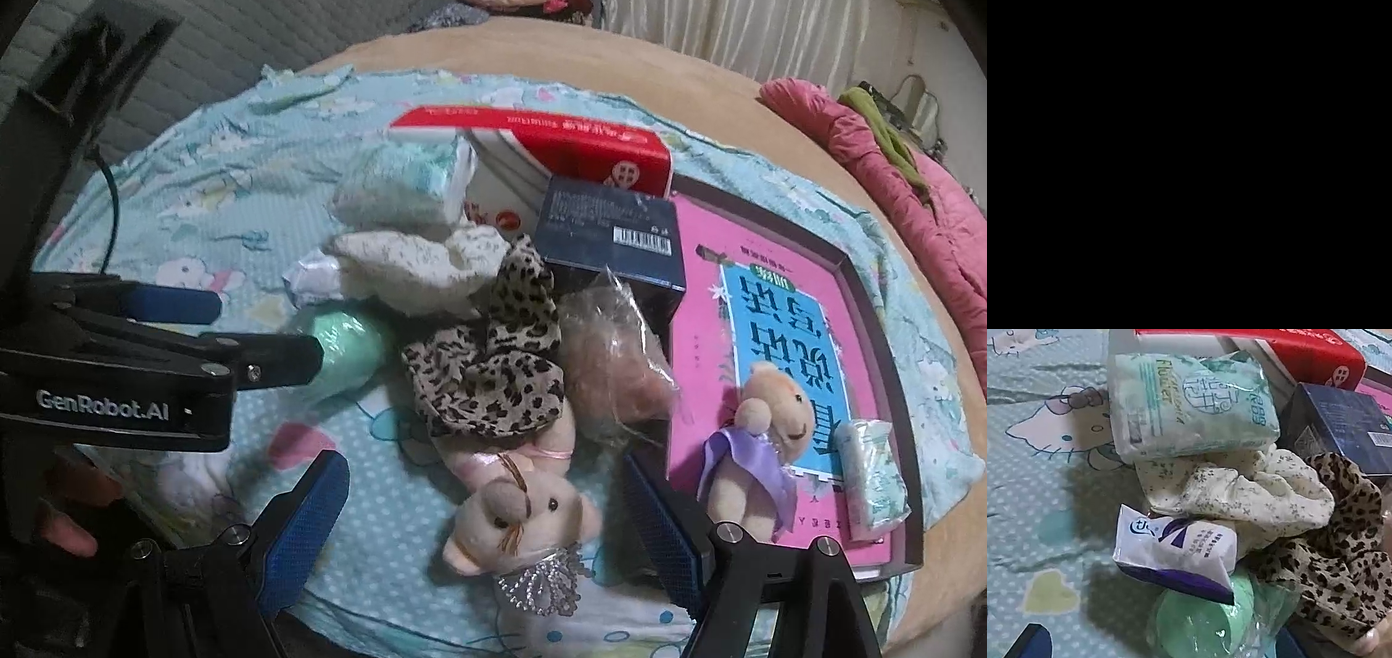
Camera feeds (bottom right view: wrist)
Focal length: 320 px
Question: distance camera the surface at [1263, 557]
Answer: 0.161 meters

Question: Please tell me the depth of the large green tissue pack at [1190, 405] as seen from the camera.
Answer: 0.133 meters

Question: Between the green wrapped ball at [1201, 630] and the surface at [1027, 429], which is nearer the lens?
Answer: The green wrapped ball at [1201, 630]

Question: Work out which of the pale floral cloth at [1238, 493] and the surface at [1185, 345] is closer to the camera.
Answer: The pale floral cloth at [1238, 493]

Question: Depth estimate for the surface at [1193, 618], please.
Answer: 0.122 meters

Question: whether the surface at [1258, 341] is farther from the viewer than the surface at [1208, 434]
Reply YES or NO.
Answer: YES

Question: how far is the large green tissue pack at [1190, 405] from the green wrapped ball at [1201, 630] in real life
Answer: 0.093 meters

